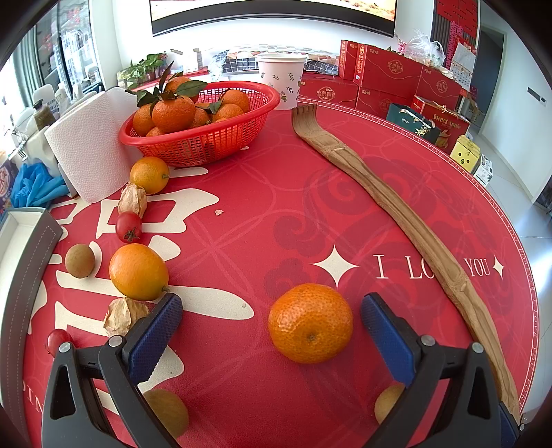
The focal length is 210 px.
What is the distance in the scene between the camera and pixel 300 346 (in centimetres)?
7.6

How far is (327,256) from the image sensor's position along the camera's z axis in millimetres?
131

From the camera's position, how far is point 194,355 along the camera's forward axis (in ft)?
0.313

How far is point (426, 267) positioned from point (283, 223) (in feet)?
0.370

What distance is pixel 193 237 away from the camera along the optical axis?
0.140 meters

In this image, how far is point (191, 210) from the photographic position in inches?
6.09

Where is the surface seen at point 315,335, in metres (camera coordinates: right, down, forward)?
(0.018, 0.039, 0.076)

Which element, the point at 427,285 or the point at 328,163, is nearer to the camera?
the point at 427,285

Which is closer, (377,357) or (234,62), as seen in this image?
(377,357)

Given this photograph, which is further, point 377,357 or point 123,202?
point 123,202

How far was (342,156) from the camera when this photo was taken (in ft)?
0.597

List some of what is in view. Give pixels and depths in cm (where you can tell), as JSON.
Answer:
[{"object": "paper cup", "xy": [281, 79], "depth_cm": 22.7}, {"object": "grey box", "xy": [28, 248]}, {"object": "brown round fruit", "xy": [79, 260]}, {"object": "mandarin", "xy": [311, 322], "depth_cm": 7.7}, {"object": "red basket", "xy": [193, 148], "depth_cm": 15.3}, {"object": "cherry tomato", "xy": [128, 226], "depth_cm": 12.4}]

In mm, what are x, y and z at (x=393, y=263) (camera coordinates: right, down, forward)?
(84, 19, 127)

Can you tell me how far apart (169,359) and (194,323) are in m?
0.027

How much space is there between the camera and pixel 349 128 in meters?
0.240

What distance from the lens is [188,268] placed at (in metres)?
0.126

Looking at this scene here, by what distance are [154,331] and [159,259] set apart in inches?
1.72

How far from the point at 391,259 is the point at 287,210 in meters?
0.083
